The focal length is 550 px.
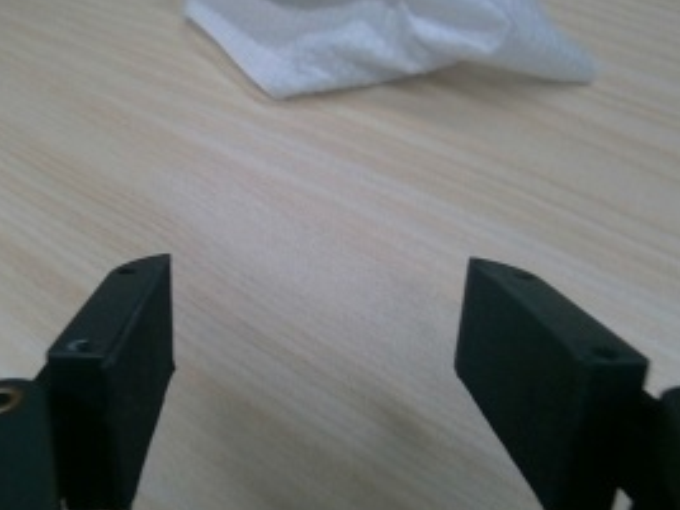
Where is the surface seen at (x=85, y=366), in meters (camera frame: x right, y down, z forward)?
(-0.030, 0.013, 0.061)

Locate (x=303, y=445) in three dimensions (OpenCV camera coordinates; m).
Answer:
(-0.008, 0.041, 0.117)

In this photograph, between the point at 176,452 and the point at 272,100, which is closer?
the point at 176,452

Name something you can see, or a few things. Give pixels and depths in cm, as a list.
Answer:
- crumpled white tissue [361, 11]: 16.7 cm

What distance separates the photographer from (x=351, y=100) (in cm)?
16.8

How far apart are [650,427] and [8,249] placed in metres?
0.14

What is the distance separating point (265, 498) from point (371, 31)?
5.12 inches

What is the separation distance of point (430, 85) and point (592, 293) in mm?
76

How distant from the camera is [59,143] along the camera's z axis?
0.15 m

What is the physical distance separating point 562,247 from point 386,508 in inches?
3.11

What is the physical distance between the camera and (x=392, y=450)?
0.12m

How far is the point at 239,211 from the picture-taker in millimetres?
145

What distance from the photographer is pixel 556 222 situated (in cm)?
15.3

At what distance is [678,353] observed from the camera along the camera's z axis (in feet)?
0.45

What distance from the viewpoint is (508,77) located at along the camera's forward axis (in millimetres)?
178

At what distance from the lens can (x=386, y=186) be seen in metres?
0.15

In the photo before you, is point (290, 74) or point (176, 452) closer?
point (176, 452)

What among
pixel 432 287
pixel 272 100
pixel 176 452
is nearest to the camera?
pixel 176 452
